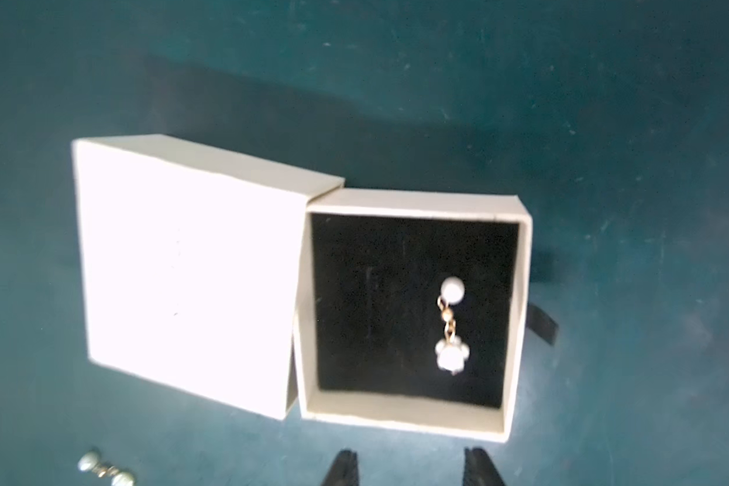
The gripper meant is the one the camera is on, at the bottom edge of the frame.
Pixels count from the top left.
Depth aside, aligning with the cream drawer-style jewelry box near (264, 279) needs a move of 0.05 metres to the left and 0.02 metres up.
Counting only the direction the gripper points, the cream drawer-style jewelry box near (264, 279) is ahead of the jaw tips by 0.05 metres.
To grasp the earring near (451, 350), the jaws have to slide right.
